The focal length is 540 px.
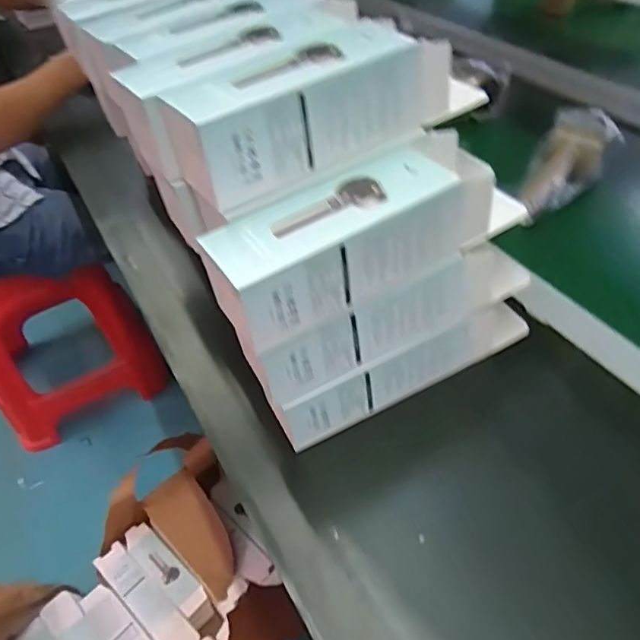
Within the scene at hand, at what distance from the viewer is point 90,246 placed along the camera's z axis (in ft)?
3.457

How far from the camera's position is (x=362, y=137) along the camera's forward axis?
14.72 inches

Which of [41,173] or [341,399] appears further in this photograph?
[41,173]

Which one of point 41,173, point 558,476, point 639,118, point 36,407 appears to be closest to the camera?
point 558,476

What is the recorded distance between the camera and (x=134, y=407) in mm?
1399

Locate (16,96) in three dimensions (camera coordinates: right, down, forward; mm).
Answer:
(-444, -326, 806)

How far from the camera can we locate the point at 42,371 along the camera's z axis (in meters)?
1.466

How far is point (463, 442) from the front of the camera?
1.460 ft

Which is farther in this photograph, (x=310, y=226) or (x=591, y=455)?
(x=591, y=455)

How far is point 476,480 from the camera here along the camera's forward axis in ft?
1.451

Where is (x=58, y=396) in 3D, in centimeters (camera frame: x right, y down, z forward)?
(-61.7, 18.1, 127.9)

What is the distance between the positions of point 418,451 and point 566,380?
0.435ft

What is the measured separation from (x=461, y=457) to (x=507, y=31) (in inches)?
55.30

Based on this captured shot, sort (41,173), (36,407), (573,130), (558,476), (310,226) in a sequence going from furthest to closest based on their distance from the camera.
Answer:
(36,407) → (41,173) → (573,130) → (558,476) → (310,226)

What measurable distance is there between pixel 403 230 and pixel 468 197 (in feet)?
0.182

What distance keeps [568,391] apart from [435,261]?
169 mm

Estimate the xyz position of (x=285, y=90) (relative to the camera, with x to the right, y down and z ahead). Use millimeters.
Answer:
(-20, -134, 321)

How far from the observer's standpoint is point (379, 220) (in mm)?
324

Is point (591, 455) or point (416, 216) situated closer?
point (416, 216)

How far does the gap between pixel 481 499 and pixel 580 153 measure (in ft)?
1.242

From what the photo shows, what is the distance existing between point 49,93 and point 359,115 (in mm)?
669

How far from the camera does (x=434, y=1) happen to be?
1418 millimetres

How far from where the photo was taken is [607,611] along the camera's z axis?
39.7 centimetres
